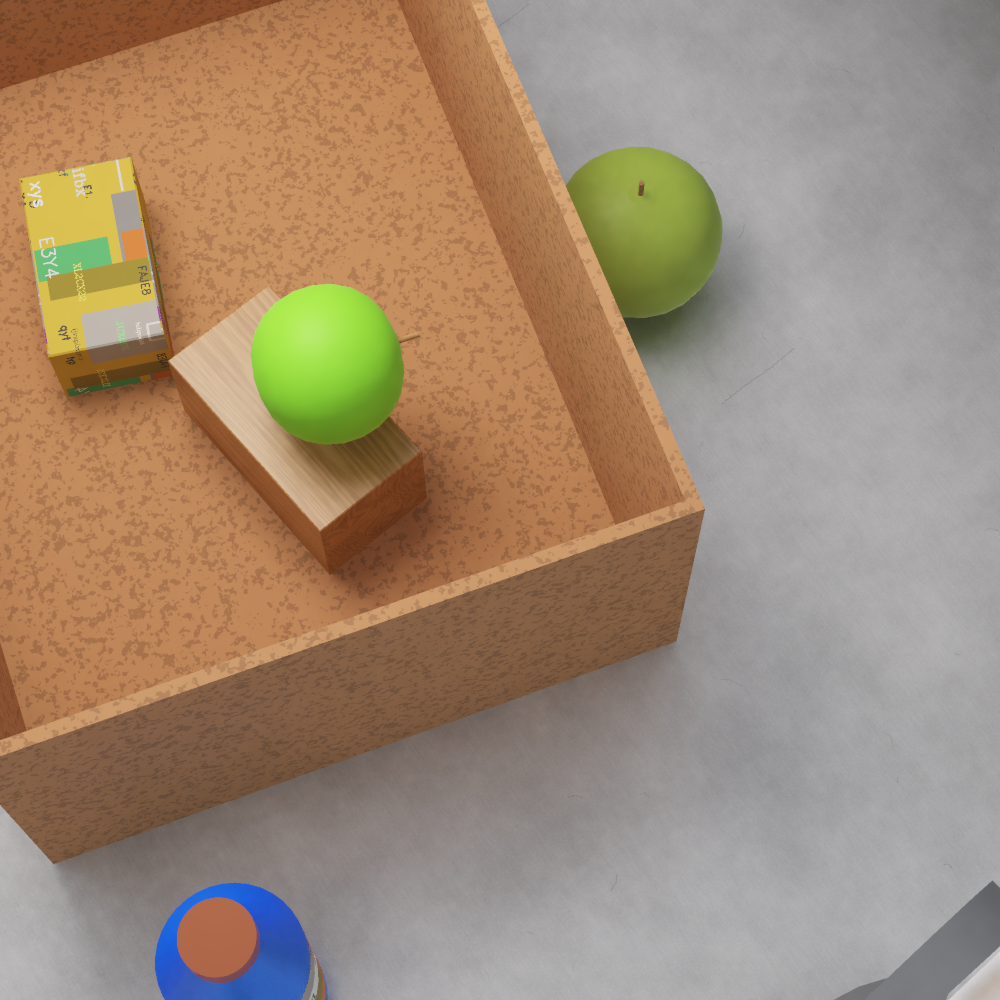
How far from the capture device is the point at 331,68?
1149 mm

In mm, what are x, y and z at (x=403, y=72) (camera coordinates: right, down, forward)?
(-49, -219, 1148)

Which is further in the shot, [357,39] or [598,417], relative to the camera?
[357,39]

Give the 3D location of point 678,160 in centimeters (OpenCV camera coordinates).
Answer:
(8.4, -16.0, 105.9)

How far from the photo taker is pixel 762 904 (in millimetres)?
994

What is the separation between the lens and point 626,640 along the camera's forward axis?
100.8 centimetres

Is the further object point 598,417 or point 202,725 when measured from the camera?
point 598,417

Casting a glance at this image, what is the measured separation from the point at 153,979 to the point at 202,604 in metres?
0.17

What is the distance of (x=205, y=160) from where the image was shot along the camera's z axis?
1.13 metres

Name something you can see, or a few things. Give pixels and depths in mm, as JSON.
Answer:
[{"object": "bottle", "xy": [236, 949], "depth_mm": 839}]

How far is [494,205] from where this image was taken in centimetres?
108.6

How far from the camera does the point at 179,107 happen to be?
1142 mm

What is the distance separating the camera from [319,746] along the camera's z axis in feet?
3.23

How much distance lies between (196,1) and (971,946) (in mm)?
636

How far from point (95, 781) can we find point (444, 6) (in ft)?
1.27

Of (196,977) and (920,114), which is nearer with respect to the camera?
(196,977)

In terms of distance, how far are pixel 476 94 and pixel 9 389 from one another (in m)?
0.27

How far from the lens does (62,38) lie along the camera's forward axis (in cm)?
112.7
